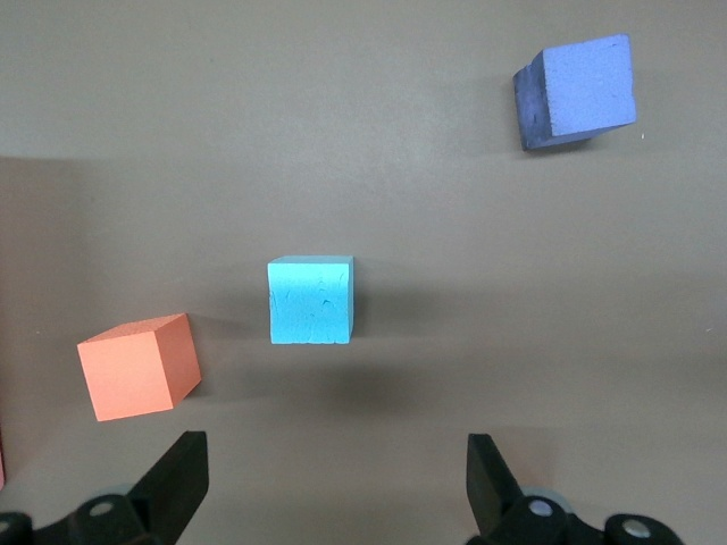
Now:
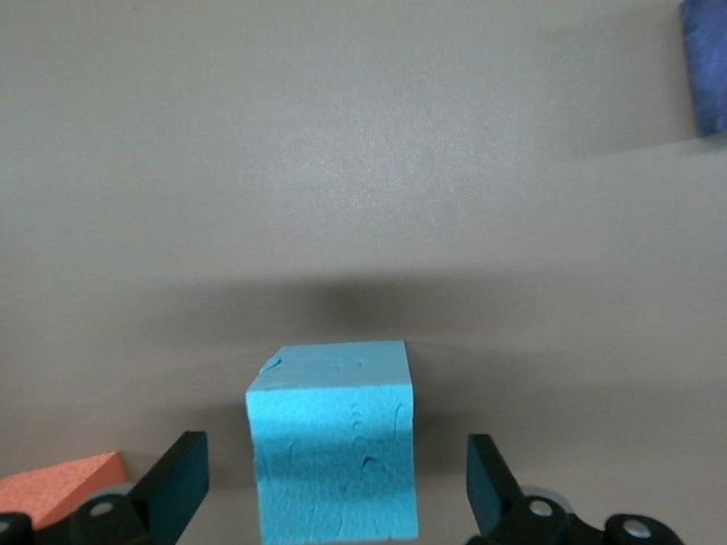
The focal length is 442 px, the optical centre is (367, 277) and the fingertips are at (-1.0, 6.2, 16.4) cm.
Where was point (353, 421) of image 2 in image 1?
[319, 280]
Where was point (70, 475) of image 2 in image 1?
[161, 320]
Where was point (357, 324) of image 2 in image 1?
[328, 245]
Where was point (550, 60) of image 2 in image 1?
[441, 102]
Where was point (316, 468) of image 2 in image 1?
[299, 303]
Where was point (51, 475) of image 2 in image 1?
[147, 322]
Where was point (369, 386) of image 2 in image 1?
[328, 264]
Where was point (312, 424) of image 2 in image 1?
[299, 281]
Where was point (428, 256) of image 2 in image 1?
[369, 208]
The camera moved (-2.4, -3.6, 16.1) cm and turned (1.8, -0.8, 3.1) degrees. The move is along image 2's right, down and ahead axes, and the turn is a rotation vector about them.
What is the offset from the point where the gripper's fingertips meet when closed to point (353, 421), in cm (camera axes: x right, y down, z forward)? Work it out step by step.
Same point in image 1: (319, 280)
Lens distortion: small
Corrected for the turn = (319, 280) rotated by (-1.8, 0.8, -3.1) degrees = (326, 296)
Parallax in y = 296 - 421 = -125 px
Pixels from centre = 296 - 277 = 19 px
Depth = (focal length × move down - pixels from centre × move ahead) / parallax = (442 × (-3.6) - 19 × 16.1) / (-125) = (-1591.2 - 305.9) / (-125) = -1897.1 / (-125) = 15.2 cm
Right of the camera = (x - centre x) × depth / focal length = (353 - 367) × 15.2 / 442 = -0.5 cm
Down from the camera = (y - centre y) × depth / focal length = (421 - 277) × 15.2 / 442 = 5.0 cm
Offset = (right, down, depth) - fingertips = (-0.5, 5.0, 15.2) - (-1.0, 6.2, 16.4) = (0.5, -1.2, -1.2) cm
Between the fingers? maybe
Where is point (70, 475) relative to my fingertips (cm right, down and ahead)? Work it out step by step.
Same point in image 1: (161, 320)
Lens distortion: small
Corrected for the turn = (161, 320) rotated by (-1.8, 0.8, -3.1) degrees = (171, 345)
Parallax in y = 345 - 475 = -130 px
Pixels from centre = 345 - 277 = 68 px
Depth = (focal length × move down - pixels from centre × move ahead) / parallax = (442 × (-3.6) - 68 × 16.1) / (-130) = (-1591.2 - 1094.8) / (-130) = -2686 / (-130) = 20.7 cm
Right of the camera ≈ -14.1 cm
Down from the camera ≈ 9.3 cm
Offset = (right, down, depth) - fingertips = (-14.1, 9.3, 20.7) - (-1.0, 6.2, 16.4) = (-13.1, 3.1, 4.3) cm
Between the fingers? no
